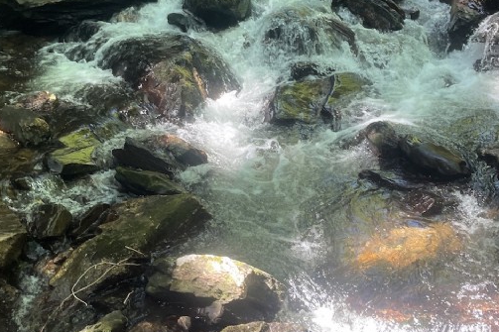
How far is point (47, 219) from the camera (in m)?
4.49
